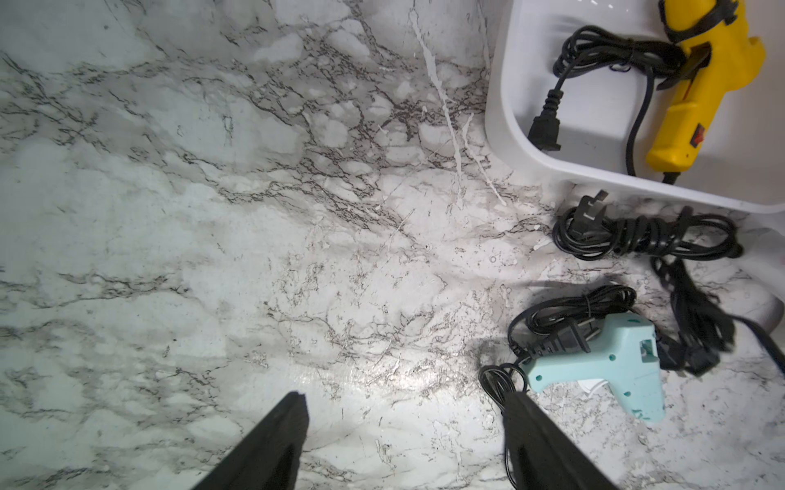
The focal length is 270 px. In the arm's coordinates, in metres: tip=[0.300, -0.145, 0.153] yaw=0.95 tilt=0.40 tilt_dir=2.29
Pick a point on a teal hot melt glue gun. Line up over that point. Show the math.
Teal hot melt glue gun: pixel (622, 359)
Going straight down, the gripper lands at: (384, 297)
Gap right in the image ≈ 0.195 m
Gap up in the image ≈ -0.047 m
Image right, in the arm's axes = (cos(yaw), sin(yaw)) = (cos(0.95), sin(0.95)) = (0.582, 0.813)
Image up, in the arm's axes = (-sin(yaw), cos(yaw)) = (-0.813, 0.582)
Move = gap right × image right + gap up × image up = 0.195 × (0.582, 0.813) + (-0.047) × (-0.813, 0.582) = (0.152, 0.131) m
Target = tip + move = (0.300, -0.145) + (0.152, 0.131) = (0.452, -0.014) m
Length of the move = √(0.152² + 0.131²) = 0.201 m
Lined up before the move (within 0.02 m)? 0.201 ≥ 0.02, so no
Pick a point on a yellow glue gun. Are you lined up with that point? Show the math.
Yellow glue gun: pixel (707, 26)
Going straight down, the gripper lands at: (384, 297)
Gap right in the image ≈ 0.226 m
Gap up in the image ≈ 0.189 m
Image right, in the arm's axes = (cos(yaw), sin(yaw)) = (cos(0.95), sin(0.95)) = (0.582, 0.813)
Image up, in the arm's axes = (-sin(yaw), cos(yaw)) = (-0.813, 0.582)
Move = gap right × image right + gap up × image up = 0.226 × (0.582, 0.813) + 0.189 × (-0.813, 0.582) = (-0.022, 0.294) m
Target = tip + move = (0.300, -0.145) + (-0.022, 0.294) = (0.278, 0.149) m
Length of the move = √((-0.022)² + 0.294²) = 0.295 m
Lined up (within 0.02 m)? 0.295 ≥ 0.02, so no
